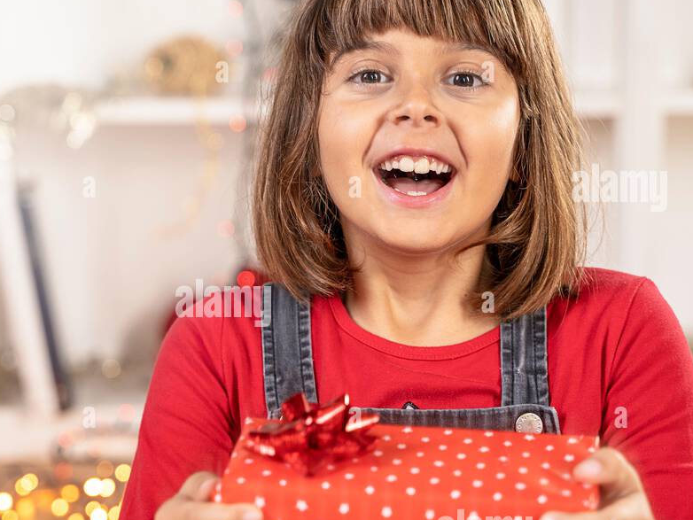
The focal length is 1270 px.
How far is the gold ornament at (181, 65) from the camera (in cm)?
216.8
